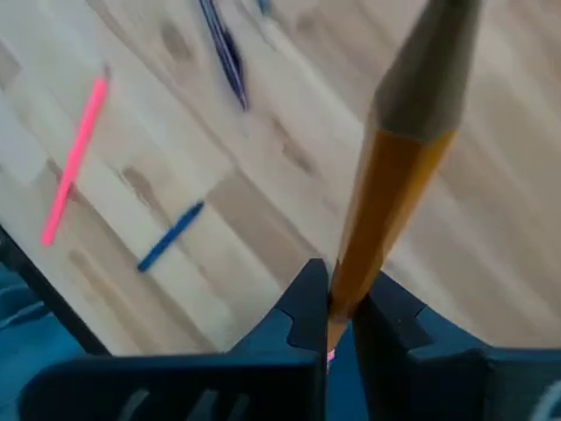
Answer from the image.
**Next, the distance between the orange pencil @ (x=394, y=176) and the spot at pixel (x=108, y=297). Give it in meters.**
0.364 meters.

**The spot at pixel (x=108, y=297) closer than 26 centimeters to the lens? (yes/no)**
No.

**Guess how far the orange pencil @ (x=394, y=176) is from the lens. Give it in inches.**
2.0 inches.

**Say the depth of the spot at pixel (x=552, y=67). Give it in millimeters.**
230 millimeters.

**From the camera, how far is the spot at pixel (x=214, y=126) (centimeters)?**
30.2 centimeters.

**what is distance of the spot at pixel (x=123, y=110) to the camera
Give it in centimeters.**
32.2 centimeters.

